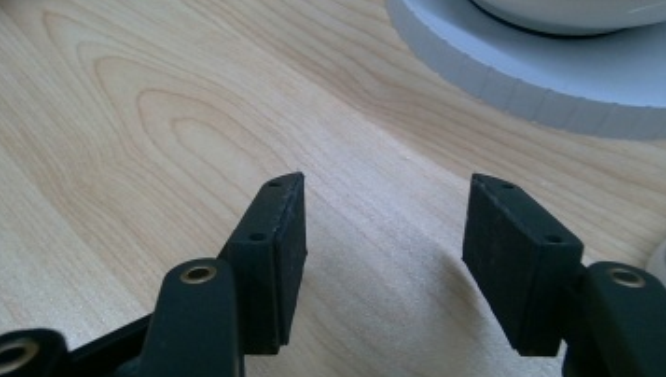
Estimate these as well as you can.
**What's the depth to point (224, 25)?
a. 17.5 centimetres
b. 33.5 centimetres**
a

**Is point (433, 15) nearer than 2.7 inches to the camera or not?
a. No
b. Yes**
a

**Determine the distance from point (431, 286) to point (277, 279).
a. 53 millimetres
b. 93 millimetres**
a

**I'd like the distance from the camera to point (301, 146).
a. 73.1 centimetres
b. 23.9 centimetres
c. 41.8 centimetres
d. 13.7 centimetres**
d

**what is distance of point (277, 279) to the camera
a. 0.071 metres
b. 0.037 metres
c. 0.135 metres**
a

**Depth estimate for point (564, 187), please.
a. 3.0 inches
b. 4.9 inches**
b

